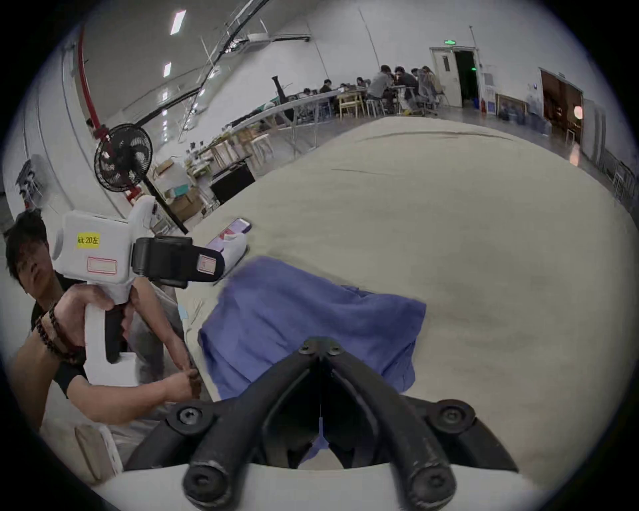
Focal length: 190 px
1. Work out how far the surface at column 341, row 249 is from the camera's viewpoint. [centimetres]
Its depth is about 30.7 cm.
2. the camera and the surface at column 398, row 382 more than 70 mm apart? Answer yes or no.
yes
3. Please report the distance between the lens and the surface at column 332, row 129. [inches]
The depth is 138.9 in.
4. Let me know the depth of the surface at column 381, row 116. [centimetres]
Depth: 348.3 cm.
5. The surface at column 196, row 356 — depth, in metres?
Somewhere near 0.246 m.
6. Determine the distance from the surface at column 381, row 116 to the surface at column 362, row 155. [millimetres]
roughly 4340 mm
